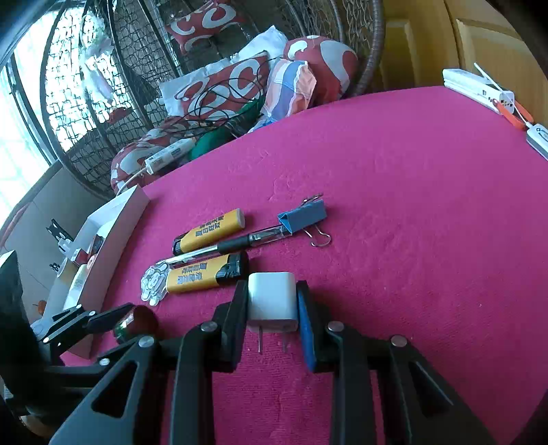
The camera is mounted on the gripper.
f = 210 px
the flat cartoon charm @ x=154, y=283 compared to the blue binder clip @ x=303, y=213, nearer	the blue binder clip
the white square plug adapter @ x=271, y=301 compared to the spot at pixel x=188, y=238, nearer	the white square plug adapter @ x=271, y=301
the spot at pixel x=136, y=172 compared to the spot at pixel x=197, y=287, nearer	the spot at pixel x=197, y=287
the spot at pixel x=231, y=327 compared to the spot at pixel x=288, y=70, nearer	the spot at pixel x=231, y=327
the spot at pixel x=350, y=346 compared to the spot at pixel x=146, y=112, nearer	the spot at pixel x=350, y=346
